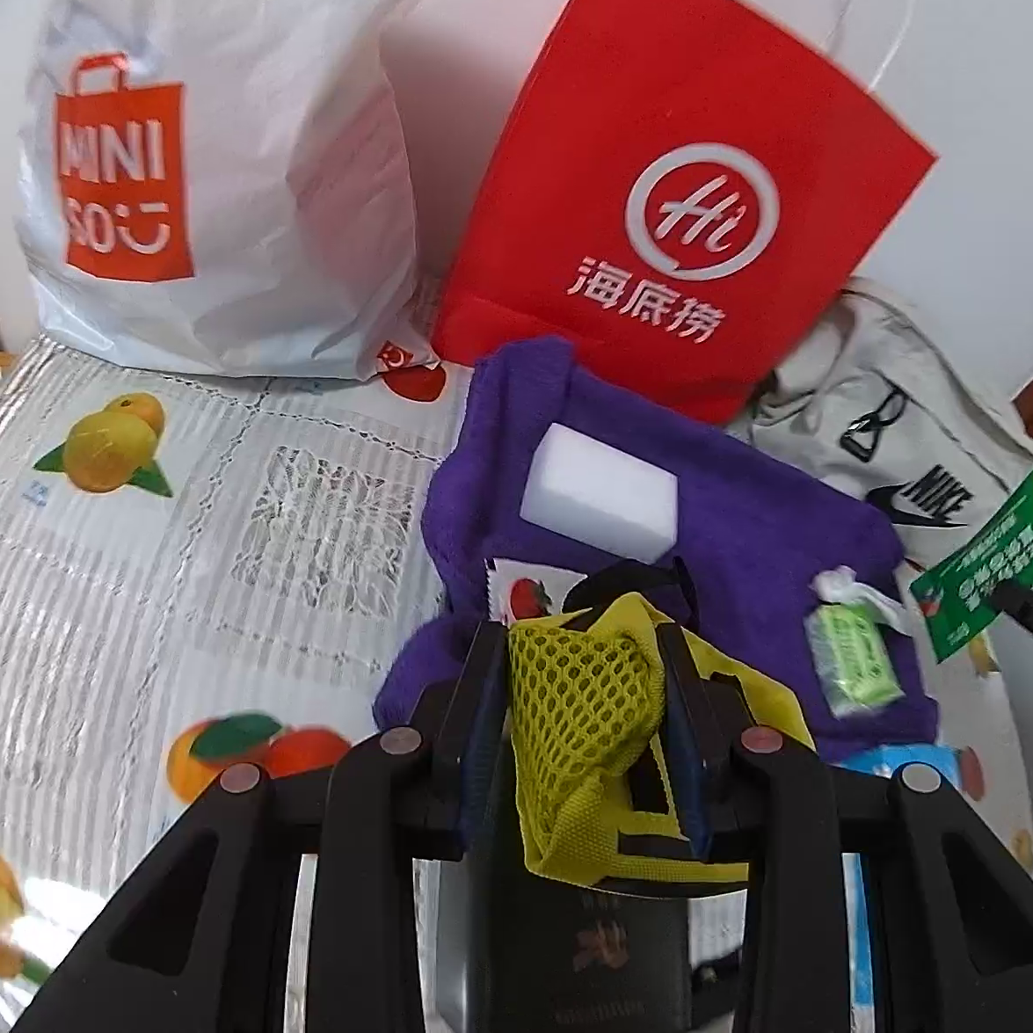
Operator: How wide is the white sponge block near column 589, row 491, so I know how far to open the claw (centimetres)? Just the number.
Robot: 5.4
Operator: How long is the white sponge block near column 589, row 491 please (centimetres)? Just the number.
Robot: 8.5
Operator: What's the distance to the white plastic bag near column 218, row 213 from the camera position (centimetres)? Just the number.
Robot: 14.7
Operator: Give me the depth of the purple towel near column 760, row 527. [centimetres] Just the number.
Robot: 37.1
